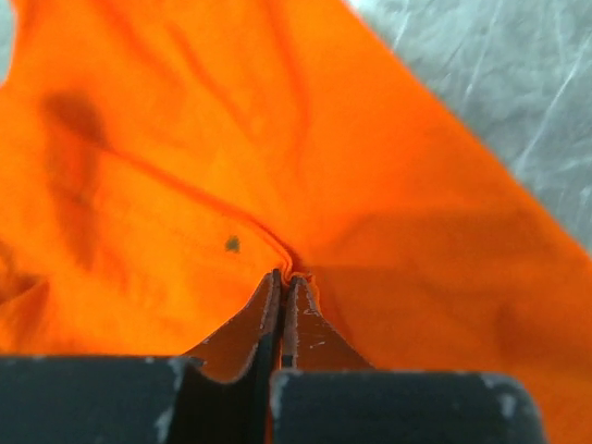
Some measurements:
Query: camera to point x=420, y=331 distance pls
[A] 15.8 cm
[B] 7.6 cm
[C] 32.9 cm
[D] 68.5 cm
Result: A
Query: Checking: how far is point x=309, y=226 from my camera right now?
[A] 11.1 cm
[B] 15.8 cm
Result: B
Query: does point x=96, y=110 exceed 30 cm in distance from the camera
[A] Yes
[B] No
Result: B
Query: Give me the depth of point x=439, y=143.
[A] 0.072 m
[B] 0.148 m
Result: B
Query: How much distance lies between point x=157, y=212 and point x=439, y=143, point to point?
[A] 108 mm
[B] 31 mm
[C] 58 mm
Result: A
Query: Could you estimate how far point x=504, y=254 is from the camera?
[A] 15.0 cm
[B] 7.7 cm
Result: A
